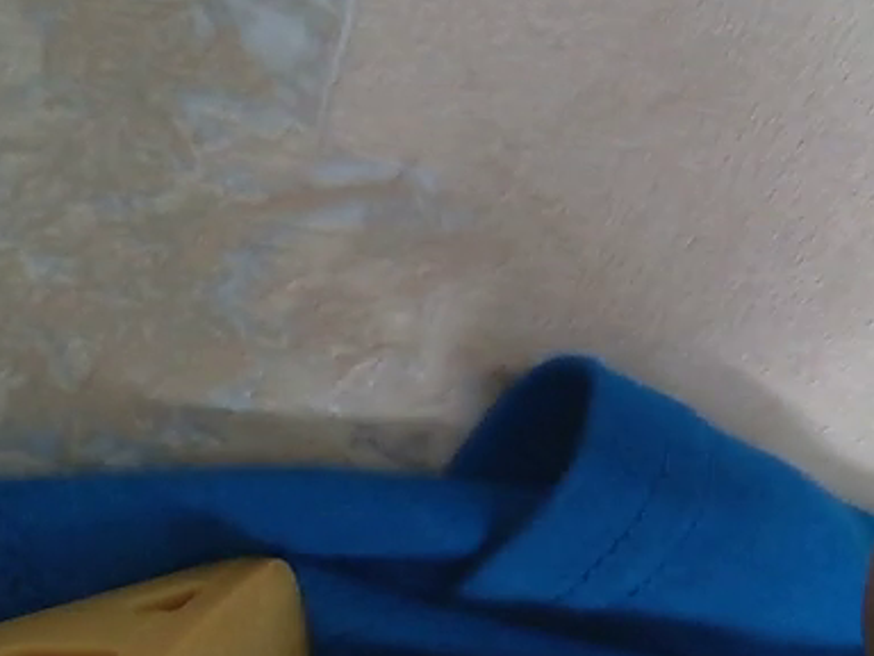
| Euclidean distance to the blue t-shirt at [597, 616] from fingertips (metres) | 0.010 |
